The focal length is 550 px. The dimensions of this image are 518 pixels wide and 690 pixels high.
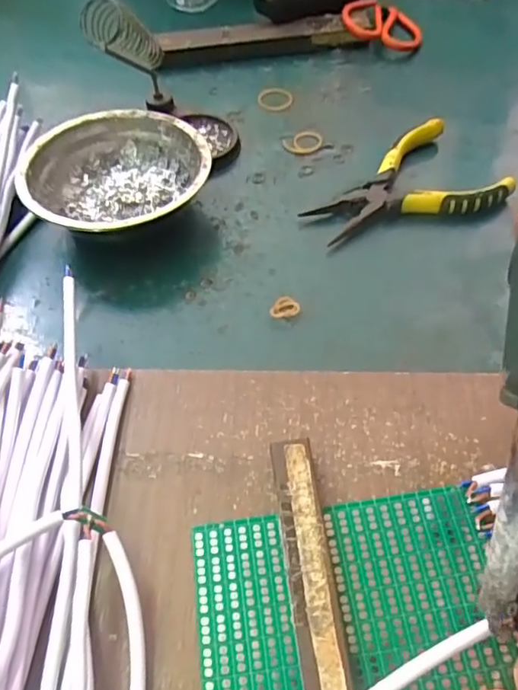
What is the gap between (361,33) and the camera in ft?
1.747

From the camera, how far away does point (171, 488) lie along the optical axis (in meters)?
0.281

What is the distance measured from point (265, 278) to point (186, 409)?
0.118m

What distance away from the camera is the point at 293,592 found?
23.0 centimetres

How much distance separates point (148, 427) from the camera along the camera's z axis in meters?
0.302

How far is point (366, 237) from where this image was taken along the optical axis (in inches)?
15.57

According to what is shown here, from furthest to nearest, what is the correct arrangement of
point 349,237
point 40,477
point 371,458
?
point 349,237
point 371,458
point 40,477

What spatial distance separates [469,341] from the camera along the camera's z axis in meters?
0.345

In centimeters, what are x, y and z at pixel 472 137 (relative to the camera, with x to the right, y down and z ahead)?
(17.4, -16.3, 46.1)

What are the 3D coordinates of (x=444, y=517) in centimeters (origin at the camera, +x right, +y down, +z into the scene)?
(9.1, 8.6, 26.0)

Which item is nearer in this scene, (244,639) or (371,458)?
(244,639)

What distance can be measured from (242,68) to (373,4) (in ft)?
0.470

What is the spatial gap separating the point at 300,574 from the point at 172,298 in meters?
0.206

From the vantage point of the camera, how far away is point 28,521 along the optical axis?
0.238 m

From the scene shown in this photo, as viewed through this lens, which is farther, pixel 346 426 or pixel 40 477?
pixel 346 426

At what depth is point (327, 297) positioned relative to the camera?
0.366 m

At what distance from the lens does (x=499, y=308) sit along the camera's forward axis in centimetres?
35.7

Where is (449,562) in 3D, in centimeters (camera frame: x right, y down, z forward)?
(8.9, 10.3, 24.7)

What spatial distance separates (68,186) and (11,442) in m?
0.228

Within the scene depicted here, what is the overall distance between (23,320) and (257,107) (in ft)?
0.901

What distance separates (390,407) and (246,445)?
8.3cm

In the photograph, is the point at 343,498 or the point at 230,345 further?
the point at 230,345

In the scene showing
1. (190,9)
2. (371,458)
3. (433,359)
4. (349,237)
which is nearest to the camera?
(371,458)
